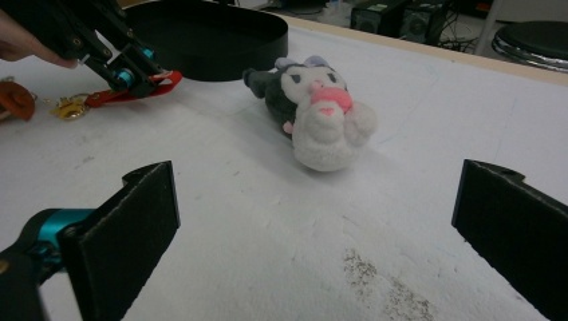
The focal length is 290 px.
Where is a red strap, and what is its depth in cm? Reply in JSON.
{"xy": [107, 96], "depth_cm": 28.2}
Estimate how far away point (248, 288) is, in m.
0.150
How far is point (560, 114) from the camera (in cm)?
25.1
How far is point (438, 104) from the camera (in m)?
0.270
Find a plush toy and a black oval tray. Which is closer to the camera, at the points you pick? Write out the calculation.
Plush toy: pixel (328, 123), depth ≈ 17.2 cm
Black oval tray: pixel (212, 39), depth ≈ 41.5 cm
Comparison: 17.2 < 41.5
Closer: plush toy
